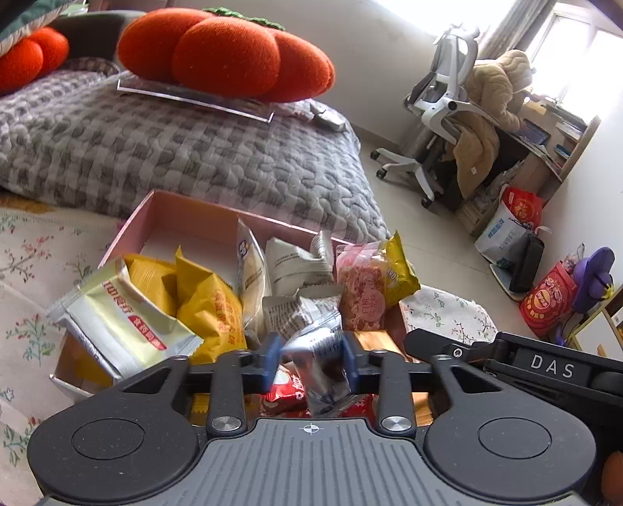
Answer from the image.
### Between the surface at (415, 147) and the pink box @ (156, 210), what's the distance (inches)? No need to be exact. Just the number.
79

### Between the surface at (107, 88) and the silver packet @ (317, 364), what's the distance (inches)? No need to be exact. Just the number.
19

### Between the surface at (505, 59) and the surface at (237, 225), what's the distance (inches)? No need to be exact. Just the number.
75

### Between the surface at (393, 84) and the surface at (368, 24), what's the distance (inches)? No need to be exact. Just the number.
20

